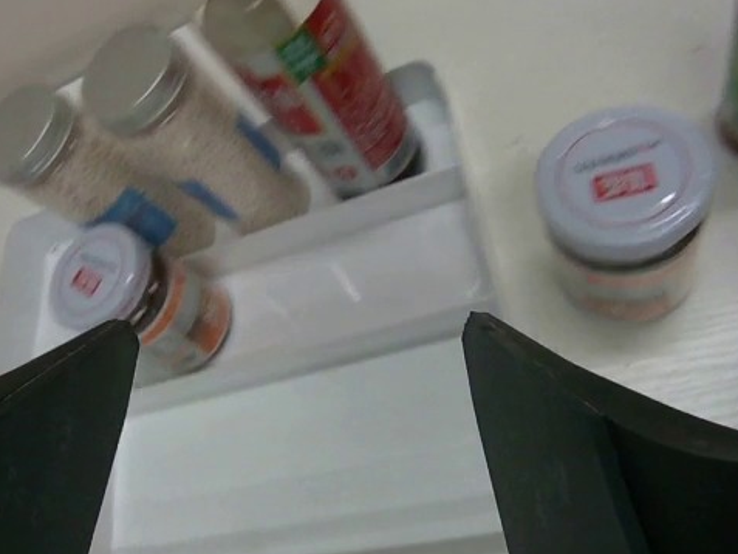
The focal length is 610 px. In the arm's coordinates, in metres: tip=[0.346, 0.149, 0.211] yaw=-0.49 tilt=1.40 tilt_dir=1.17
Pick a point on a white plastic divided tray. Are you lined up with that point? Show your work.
White plastic divided tray: pixel (348, 458)
Going straight down, the gripper lands at: (487, 455)
Error right in the picture: about -0.073 m
Error up in the picture: about 0.005 m
Picture right, in the arm's axes = (cos(yaw), sin(yaw)) = (cos(-0.49), sin(-0.49)) = (0.882, -0.471)
Picture up, in the arm's axes = (-sin(yaw), cos(yaw)) = (0.471, 0.882)
Move = error right * picture right + error up * picture up = -0.073 * (0.882, -0.471) + 0.005 * (0.471, 0.882) = (-0.062, 0.039) m
Target = tip + move = (0.346, 0.149) + (-0.062, 0.039) = (0.284, 0.188) m
Length of the move = sqrt((-0.062)^2 + 0.039^2) = 0.073 m
Lined up (within 0.02 m)? 0.073 >= 0.02, so no
